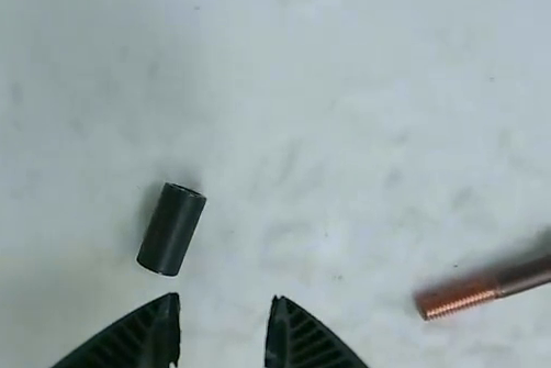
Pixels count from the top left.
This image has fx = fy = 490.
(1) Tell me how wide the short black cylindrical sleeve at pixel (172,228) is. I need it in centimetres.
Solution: 2 cm.
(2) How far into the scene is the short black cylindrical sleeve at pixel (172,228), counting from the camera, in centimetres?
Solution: 19 cm.
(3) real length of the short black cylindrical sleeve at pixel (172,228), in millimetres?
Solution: 35 mm.
